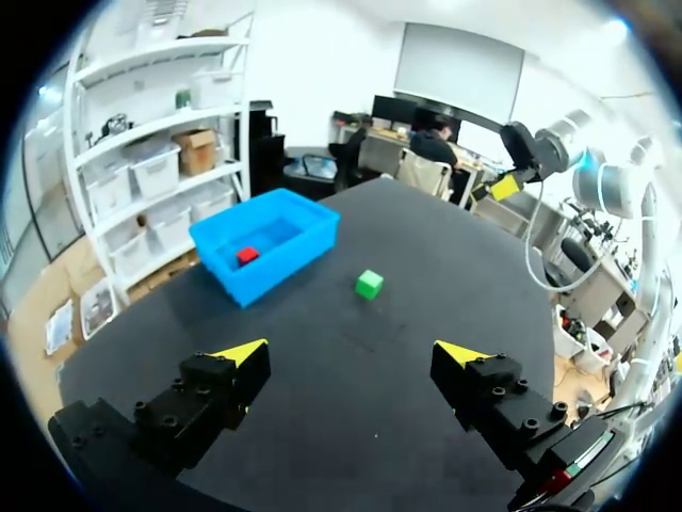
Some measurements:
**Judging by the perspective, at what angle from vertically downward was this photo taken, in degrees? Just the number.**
51

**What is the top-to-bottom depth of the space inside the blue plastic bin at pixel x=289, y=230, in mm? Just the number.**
69

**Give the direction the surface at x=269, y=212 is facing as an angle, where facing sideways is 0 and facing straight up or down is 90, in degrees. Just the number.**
4

